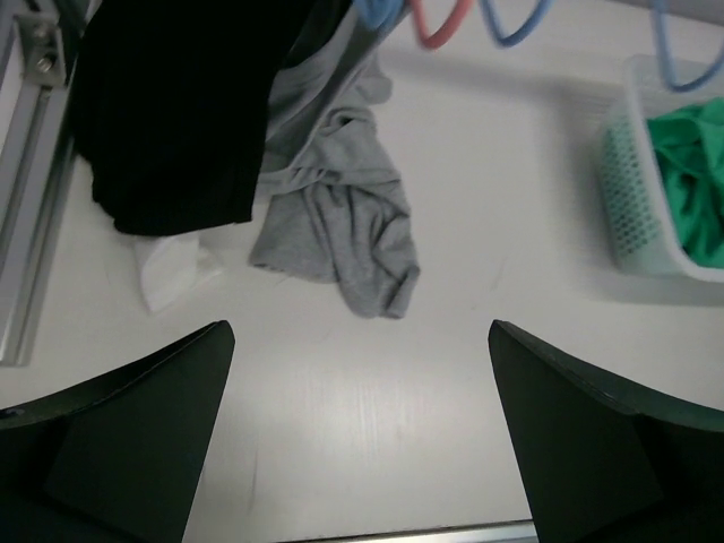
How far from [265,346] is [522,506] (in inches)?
11.04

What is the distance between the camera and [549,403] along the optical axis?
104mm

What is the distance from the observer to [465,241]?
1.579 feet

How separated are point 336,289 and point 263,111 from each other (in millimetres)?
203

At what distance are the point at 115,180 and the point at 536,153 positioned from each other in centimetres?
46.1

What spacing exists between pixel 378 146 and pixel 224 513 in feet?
1.15

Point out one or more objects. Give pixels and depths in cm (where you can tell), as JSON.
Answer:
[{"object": "hanging black garment", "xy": [170, 113], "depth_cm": 28.3}, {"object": "white basket", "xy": [631, 197], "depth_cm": 47.7}, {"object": "crumpled grey garment", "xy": [350, 232], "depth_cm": 42.7}, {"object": "blurred light-blue hanger", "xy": [684, 78]}]

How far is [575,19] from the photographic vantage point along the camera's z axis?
0.65 m

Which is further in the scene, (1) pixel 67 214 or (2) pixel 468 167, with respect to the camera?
(2) pixel 468 167

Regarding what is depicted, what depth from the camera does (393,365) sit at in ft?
1.38

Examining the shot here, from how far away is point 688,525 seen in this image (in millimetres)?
62

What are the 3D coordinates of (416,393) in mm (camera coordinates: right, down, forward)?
(49, 108, 419)

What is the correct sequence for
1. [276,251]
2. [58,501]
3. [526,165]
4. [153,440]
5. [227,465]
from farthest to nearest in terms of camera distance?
[526,165], [276,251], [227,465], [153,440], [58,501]

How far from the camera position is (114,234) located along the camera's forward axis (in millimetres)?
395

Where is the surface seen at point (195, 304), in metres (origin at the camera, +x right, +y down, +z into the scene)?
(-0.151, 0.023, 0.393)

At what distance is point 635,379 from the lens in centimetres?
47.9

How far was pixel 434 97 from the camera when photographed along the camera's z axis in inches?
21.02

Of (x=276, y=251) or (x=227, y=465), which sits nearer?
(x=227, y=465)
